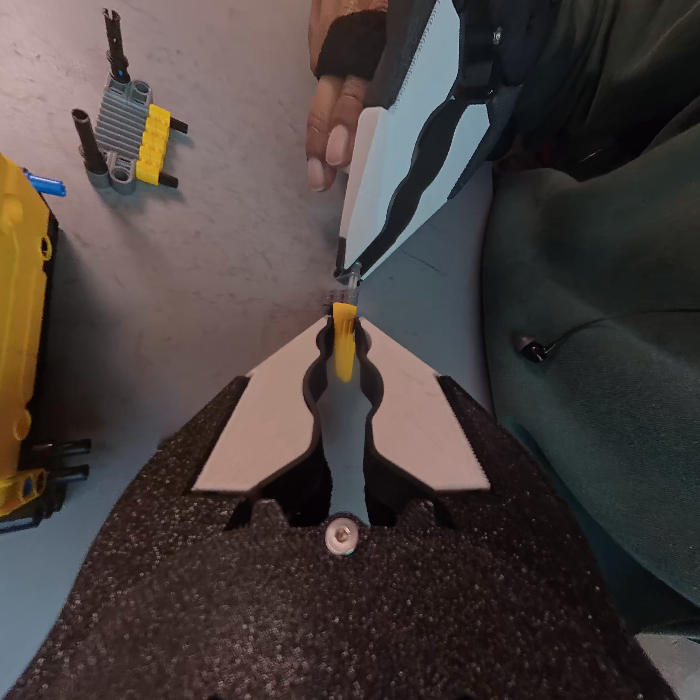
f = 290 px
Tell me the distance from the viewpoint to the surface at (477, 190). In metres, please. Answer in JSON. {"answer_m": 0.274}
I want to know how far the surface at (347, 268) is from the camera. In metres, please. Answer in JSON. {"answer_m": 0.146}
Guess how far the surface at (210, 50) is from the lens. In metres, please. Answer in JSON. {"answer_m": 0.164}
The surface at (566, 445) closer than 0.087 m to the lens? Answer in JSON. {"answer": false}
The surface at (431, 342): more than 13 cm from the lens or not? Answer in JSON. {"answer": true}
